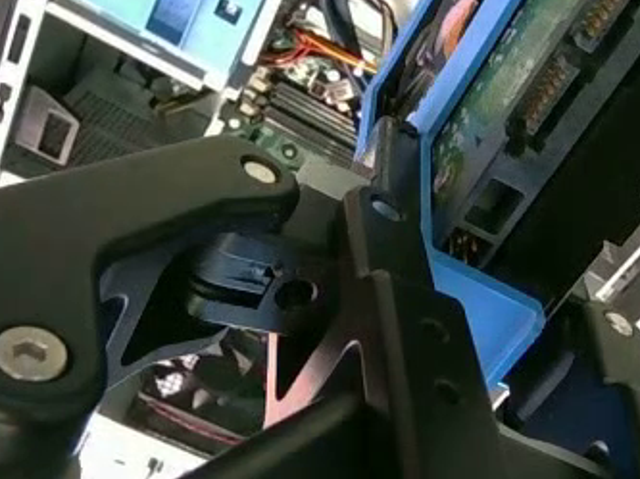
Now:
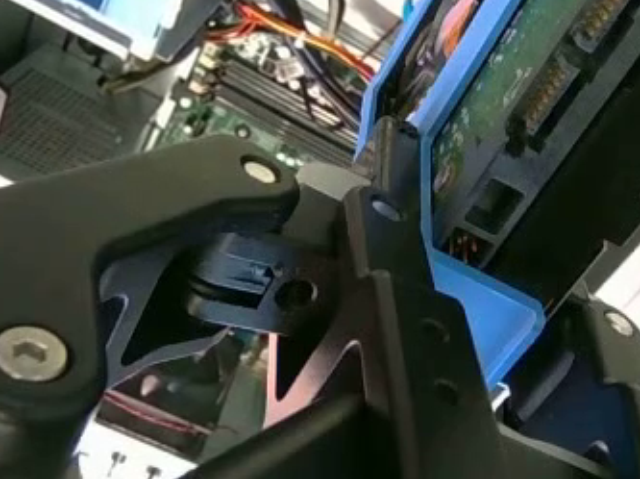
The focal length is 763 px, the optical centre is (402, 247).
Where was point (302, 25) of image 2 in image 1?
[360, 54]
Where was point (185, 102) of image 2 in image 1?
[234, 123]
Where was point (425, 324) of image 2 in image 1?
on the gripper
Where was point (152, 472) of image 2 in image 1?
out of view
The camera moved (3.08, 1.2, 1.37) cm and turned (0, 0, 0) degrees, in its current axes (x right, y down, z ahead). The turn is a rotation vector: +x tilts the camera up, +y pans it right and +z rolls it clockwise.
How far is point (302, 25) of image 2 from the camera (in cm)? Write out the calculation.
Match in image 1: (360, 54)
Lens distortion: small
Without the rotation = (360, 54) rotated by (0, 0, 0) degrees = (360, 54)
Parallax in x = 360 - 302 = 58 px
Pixels from centre = 360 - 402 = -42 px
Depth = (focal length * move right - pixels from centre * move ahead) / parallax = (763 * 3.08 - (-42) * 1.37) / 58 = (2350.04 - (-57.54)) / 58 = 2407.58 / 58 = 41.5 cm
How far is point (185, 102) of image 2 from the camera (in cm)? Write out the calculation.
Match in image 1: (234, 123)
Lens distortion: small
Without the rotation = (234, 123) rotated by (0, 0, 0) degrees = (234, 123)
Parallax in x = 234 - 185 = 49 px
Pixels from centre = 234 - 402 = -168 px
Depth = (focal length * move right - pixels from centre * move ahead) / parallax = (763 * 3.08 - (-168) * 1.37) / 49 = (2350.04 - (-230.16)) / 49 = 2580.2 / 49 = 52.7 cm
